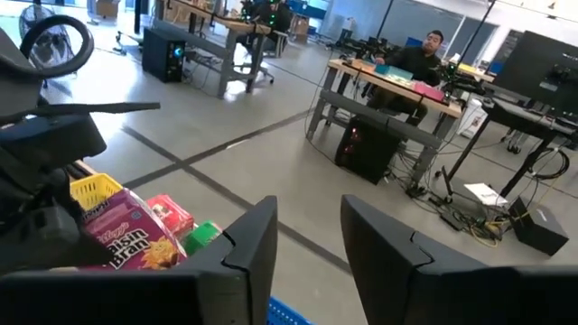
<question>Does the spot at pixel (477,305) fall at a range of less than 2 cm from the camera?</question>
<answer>no</answer>
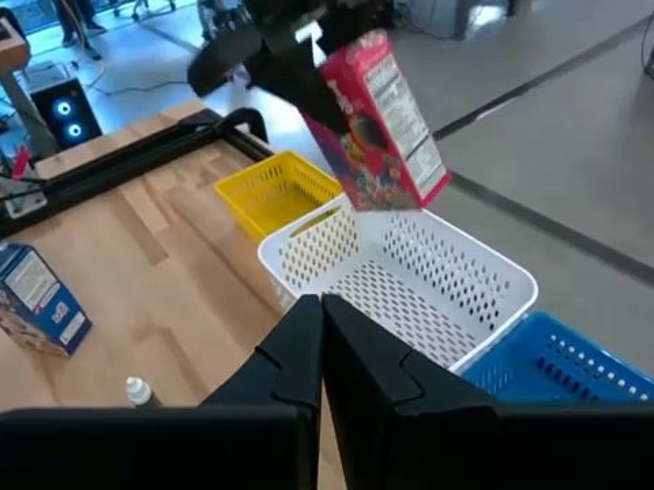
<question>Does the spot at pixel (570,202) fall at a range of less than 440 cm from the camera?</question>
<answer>yes</answer>
